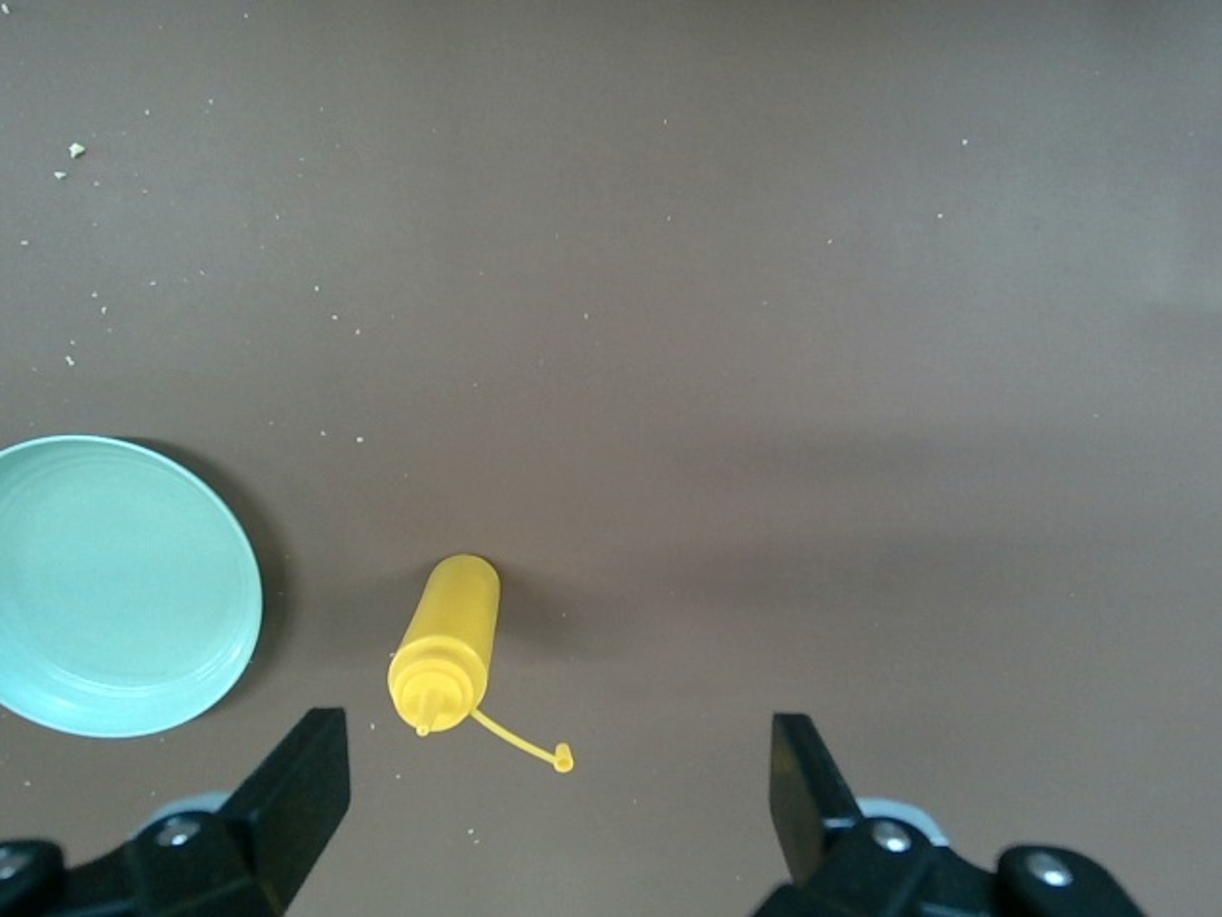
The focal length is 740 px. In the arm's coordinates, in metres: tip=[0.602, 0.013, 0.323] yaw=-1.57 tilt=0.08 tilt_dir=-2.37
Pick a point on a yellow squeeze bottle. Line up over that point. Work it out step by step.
Yellow squeeze bottle: pixel (440, 667)
Spot straight below the gripper: (567, 470)
Error right in the image ≈ -0.062 m
Error up in the image ≈ -0.068 m
Image right, in the arm's axes = (cos(yaw), sin(yaw)) = (cos(-1.57), sin(-1.57)) = (0.001, -1.000)
Image up, in the arm's axes = (-sin(yaw), cos(yaw)) = (1.000, 0.001)
Move = error right · image right + error up · image up = -0.062 · (0.001, -1.000) + (-0.068) · (1.000, 0.001) = (-0.068, 0.062) m
New position = tip + move = (0.602, 0.013) + (-0.068, 0.062) = (0.534, 0.075) m
Length of the move = √((-0.068)² + 0.062²) = 0.092 m
Already lined up (within 0.02 m)? 0.092 ≥ 0.02, so no
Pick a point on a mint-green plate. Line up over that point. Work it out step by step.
Mint-green plate: pixel (128, 572)
Spot straight below the gripper: (567, 470)
Error right in the image ≈ -0.285 m
Error up in the image ≈ -0.060 m
Image right, in the arm's axes = (cos(yaw), sin(yaw)) = (cos(-1.57), sin(-1.57)) = (0.001, -1.000)
Image up, in the arm's axes = (-sin(yaw), cos(yaw)) = (1.000, 0.001)
Move = error right · image right + error up · image up = -0.285 · (0.001, -1.000) + (-0.060) · (1.000, 0.001) = (-0.060, 0.285) m
New position = tip + move = (0.602, 0.013) + (-0.060, 0.285) = (0.542, 0.298) m
Length of the move = √((-0.060)² + 0.285²) = 0.291 m
Already lined up (within 0.02 m)? 0.291 ≥ 0.02, so no
